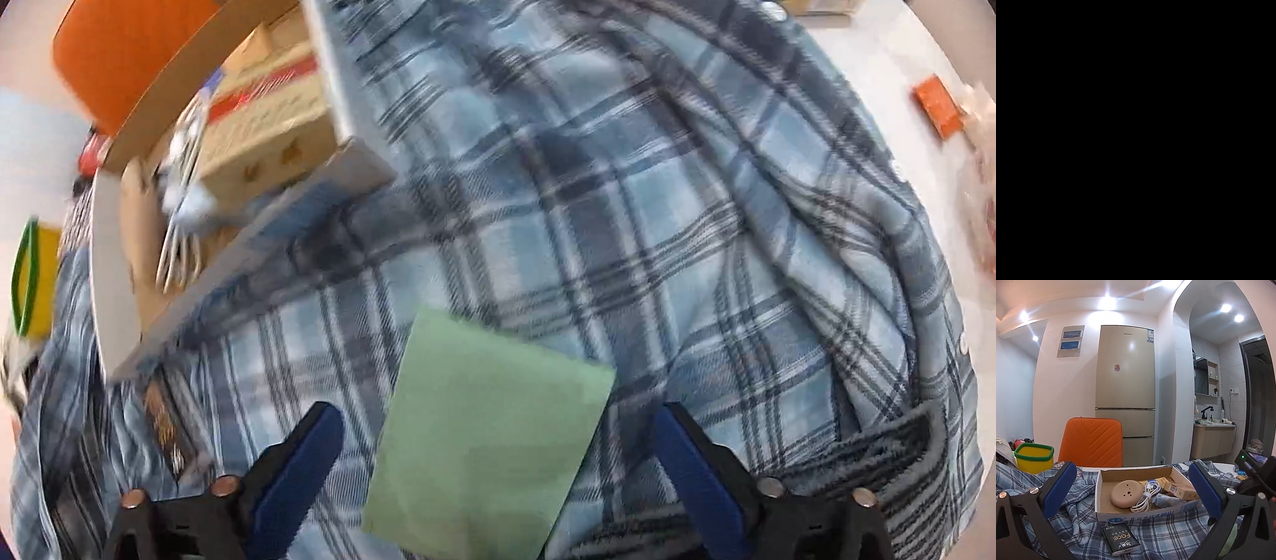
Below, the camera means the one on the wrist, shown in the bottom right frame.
Estimate the real-world distance between point column 1117, row 463 and the matt cardboard box at column 1183, row 491.
=> 43.0 cm
What's the distance from my viewpoint to the matt cardboard box at column 1183, row 491?
=> 24.5 cm
Compute the depth of point column 1137, row 311 in camera coordinates.
=> 151.4 cm
How much distance separates the camera from point column 1094, row 472?
=> 41.7 cm
What depth would a depth sensor at the camera report for point column 1192, row 350?
=> 136.7 cm
Does point column 1149, row 379 or point column 1179, row 440 sit farther from the camera?
=> Point column 1179, row 440
Ranking point column 1117, row 463 and point column 1107, row 473 by distance from the camera, which comes out farther?
=> Point column 1117, row 463
